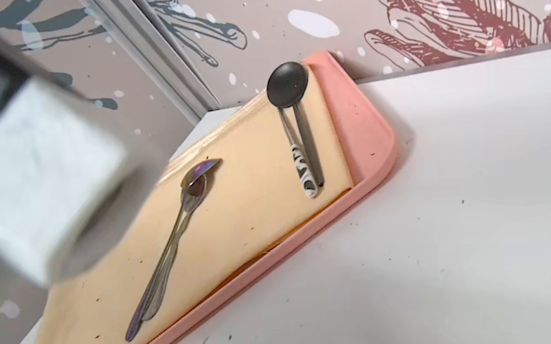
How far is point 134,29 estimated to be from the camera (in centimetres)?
66.0

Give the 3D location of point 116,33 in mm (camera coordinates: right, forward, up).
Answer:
(-192, 669, 158)

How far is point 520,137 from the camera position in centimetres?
28.0

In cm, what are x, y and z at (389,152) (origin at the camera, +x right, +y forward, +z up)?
(8.8, 34.5, 1.3)

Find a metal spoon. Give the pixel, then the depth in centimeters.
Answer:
(170, 247), 44.6 centimeters

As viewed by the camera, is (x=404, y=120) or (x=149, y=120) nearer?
(x=404, y=120)

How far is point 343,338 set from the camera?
0.249 meters

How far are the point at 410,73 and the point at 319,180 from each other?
0.128 metres

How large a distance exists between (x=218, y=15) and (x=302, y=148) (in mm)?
214

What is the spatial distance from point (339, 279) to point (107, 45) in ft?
1.769

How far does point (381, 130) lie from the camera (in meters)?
0.369

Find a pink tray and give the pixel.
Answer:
(356, 162)

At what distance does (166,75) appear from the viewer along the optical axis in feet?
2.265

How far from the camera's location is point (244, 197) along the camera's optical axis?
1.402 ft

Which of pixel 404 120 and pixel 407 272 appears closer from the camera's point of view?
pixel 407 272

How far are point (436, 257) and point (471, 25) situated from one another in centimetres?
20.9

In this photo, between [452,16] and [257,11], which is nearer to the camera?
[452,16]

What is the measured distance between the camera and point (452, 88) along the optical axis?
1.163 feet

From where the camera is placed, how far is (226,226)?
1.349ft
